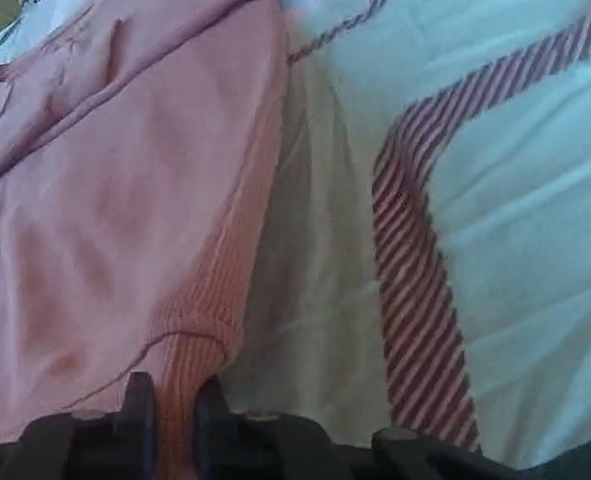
### Checking: how far is point (x=447, y=466) from my camera right now? No need to be exact.
9 cm

### how much further back is point (x=113, y=68) compared to point (x=228, y=61)
No need to be exact.
9 cm

### Which is the more faraway one, point (x=488, y=390) or point (x=95, y=183)?
point (x=95, y=183)

### Calculate the distance from point (x=95, y=183) to point (x=228, y=61). No need to be exact.
10 cm

### How far does point (x=378, y=320) lie from the point of view of this shot? No need to be exact.
20 cm

